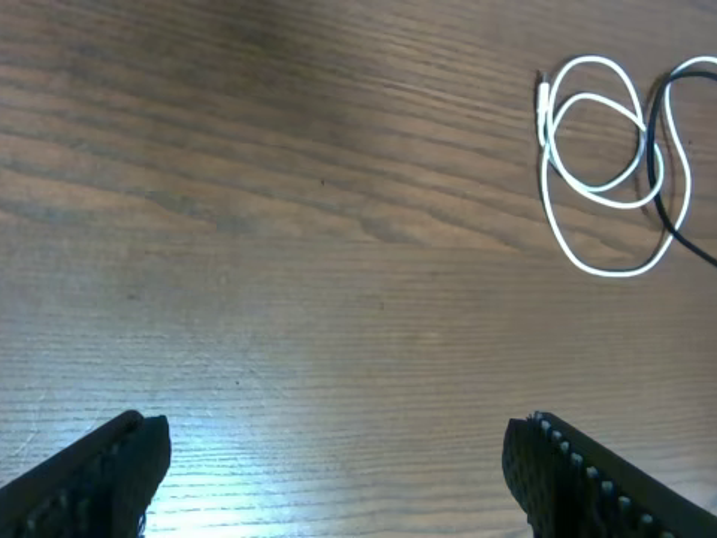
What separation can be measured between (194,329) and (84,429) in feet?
0.223

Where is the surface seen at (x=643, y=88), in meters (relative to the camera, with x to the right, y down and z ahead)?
(0.205, -0.130, 0.354)

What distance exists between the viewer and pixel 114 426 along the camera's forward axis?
0.082 m

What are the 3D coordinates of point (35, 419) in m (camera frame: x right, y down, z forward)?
(-0.148, 0.069, 0.215)

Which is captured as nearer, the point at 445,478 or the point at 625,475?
the point at 625,475

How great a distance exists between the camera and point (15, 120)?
8.33 inches

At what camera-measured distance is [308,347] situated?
263mm

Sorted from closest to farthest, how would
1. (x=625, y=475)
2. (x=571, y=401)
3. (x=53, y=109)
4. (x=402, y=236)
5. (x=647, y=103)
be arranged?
1. (x=625, y=475)
2. (x=53, y=109)
3. (x=402, y=236)
4. (x=571, y=401)
5. (x=647, y=103)

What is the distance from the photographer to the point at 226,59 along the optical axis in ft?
0.807

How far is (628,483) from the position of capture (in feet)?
0.223

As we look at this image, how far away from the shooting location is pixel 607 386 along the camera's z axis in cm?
34.3

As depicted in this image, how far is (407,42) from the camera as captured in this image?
28.4 centimetres

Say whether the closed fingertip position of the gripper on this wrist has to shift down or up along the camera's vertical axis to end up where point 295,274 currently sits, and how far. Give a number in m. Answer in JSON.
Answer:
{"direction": "up", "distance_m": 0.031}

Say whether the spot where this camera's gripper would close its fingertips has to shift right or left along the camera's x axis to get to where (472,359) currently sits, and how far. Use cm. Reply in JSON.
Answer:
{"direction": "right", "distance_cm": 7.5}

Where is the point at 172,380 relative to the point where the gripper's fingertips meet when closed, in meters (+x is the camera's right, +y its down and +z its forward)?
(-0.088, 0.021, 0.142)

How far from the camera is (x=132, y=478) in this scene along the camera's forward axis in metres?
0.086

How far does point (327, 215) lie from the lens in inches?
10.50

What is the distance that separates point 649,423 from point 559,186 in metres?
0.188

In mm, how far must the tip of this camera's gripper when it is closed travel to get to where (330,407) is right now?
178

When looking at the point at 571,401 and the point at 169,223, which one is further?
the point at 571,401

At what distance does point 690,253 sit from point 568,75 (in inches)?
6.61

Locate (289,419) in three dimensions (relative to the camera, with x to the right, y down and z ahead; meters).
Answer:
(-0.038, 0.081, 0.259)

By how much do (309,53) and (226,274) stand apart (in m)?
0.128

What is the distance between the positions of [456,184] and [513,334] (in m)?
0.102

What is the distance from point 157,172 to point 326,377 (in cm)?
13.8

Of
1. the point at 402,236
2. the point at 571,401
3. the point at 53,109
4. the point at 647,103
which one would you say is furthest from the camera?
the point at 647,103
